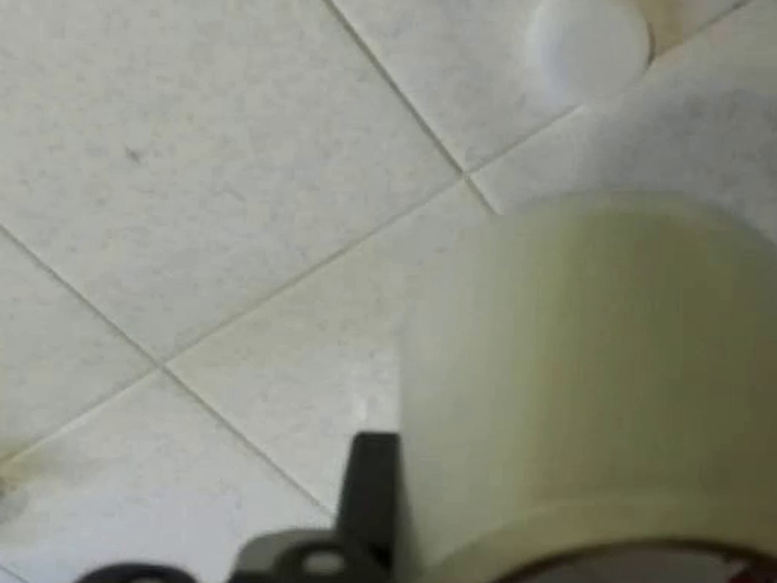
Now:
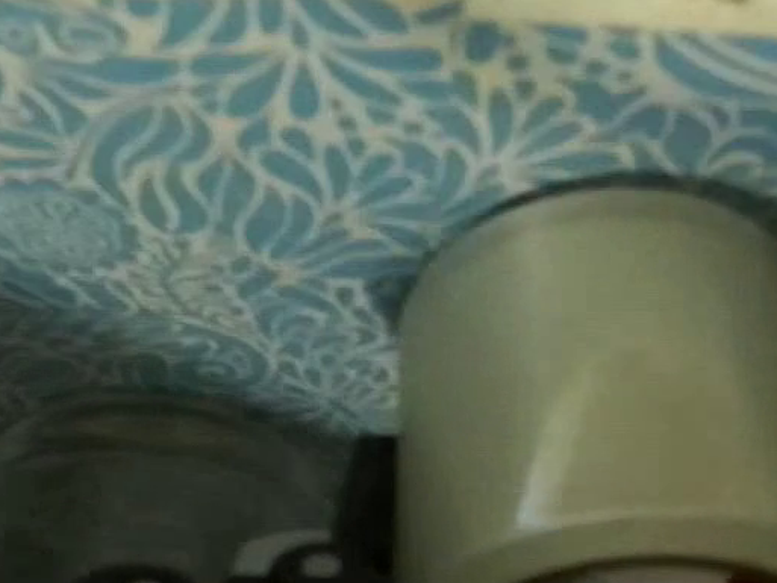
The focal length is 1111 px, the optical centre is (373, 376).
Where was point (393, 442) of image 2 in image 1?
on the gripper
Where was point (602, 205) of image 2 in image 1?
moved
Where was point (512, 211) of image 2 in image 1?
moved
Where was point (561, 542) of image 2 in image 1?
moved
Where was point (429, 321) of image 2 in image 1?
moved
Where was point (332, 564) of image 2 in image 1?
on the gripper
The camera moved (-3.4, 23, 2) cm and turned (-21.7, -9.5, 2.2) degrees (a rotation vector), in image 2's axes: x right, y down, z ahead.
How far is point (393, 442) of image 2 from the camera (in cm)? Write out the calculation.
Match in image 1: it moves with the camera, so can't triangulate
Depth ≈ 15.6 cm
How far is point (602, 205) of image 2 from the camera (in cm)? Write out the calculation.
Match in image 1: it moved, so can't triangulate
Depth ≈ 14.1 cm
